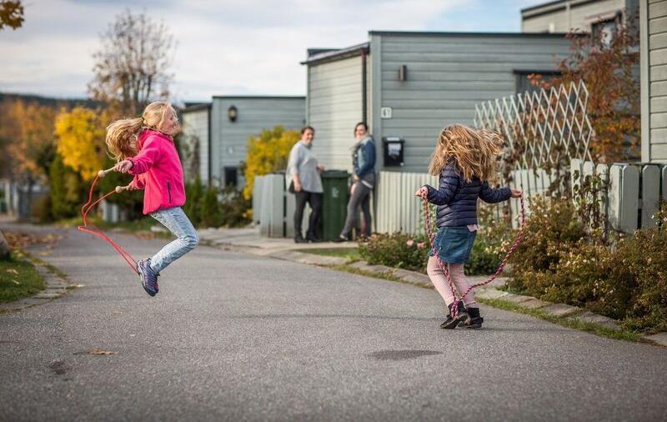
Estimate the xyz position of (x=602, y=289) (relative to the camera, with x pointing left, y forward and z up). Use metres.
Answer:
(-2.14, 7.96, -0.63)

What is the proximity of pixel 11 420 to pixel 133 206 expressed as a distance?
87.1 ft

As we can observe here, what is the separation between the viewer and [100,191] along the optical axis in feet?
105

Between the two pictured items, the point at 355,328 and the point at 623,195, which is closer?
the point at 355,328

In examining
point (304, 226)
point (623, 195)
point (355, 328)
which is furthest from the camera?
point (304, 226)

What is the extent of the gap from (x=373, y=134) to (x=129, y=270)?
815 cm

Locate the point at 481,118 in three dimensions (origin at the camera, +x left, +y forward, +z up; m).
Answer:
(-2.32, 15.66, 1.46)

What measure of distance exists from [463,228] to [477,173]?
1.42 ft

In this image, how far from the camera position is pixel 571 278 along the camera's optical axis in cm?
846

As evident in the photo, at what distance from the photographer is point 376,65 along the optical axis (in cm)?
1930

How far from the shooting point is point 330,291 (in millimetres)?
9867

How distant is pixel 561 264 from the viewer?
28.9ft

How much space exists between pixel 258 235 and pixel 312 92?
4.04 meters

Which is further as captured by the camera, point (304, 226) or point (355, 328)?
point (304, 226)

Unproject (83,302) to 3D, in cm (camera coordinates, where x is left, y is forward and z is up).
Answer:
(227, 908, -83)

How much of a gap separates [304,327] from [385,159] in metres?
12.2

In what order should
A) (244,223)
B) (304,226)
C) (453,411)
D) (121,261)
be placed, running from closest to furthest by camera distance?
(453,411) → (121,261) → (304,226) → (244,223)

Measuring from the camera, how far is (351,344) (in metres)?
6.71

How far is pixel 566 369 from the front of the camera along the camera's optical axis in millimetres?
5875

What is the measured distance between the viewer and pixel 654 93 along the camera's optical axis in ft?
34.7

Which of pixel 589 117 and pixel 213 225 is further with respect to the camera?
pixel 213 225

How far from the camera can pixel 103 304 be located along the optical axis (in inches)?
350

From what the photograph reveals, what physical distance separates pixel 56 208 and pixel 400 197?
83.7 feet
